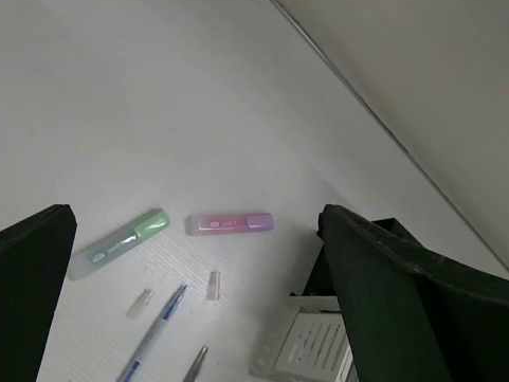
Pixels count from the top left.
Compared with the fingertips, the pink pen located at (247, 222) sits off to the side by 1.9 inches right.
The blue pen located at (127, 376) is located 13.3 inches from the end effector's fingertips.
For the fingertips to be even with the pink pen located at (247, 222), the arm must advance 7.5 inches.
